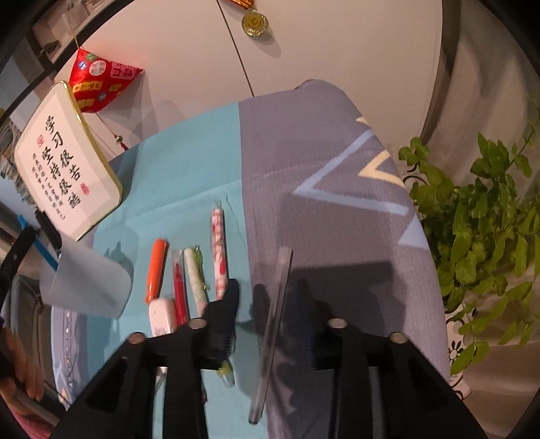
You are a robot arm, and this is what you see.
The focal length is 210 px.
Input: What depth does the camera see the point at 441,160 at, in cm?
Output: Looks like 53.4cm.
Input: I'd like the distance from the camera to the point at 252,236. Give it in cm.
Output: Around 18.0cm.
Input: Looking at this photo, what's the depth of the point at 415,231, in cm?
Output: The depth is 14.5cm.
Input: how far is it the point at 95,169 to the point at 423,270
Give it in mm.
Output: I'd say 399mm.
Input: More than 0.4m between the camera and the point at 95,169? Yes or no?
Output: no
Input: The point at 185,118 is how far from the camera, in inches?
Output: Close to 19.2in.
